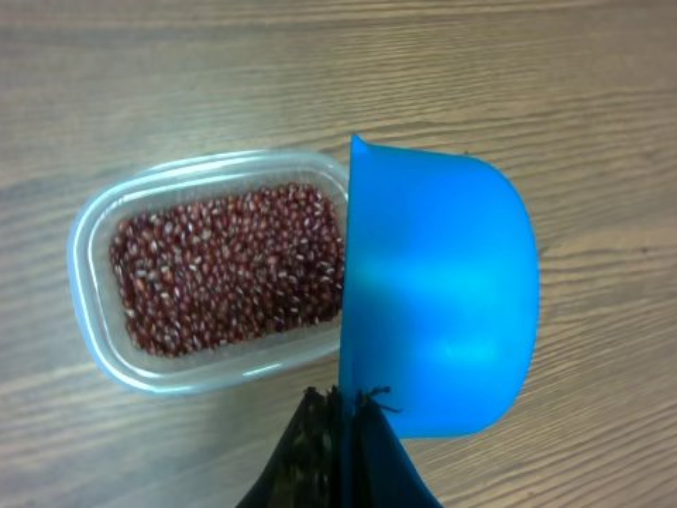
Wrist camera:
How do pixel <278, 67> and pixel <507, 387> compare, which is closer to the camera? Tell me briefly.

I'd say pixel <507, 387>.

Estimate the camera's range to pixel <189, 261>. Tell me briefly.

It's 0.27 m away.

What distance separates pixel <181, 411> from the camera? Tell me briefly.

That's 0.30 m.

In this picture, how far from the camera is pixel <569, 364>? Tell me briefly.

The depth is 0.38 m.

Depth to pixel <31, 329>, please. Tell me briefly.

About 0.28 m from the camera.

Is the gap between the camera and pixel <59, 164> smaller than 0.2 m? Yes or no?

no

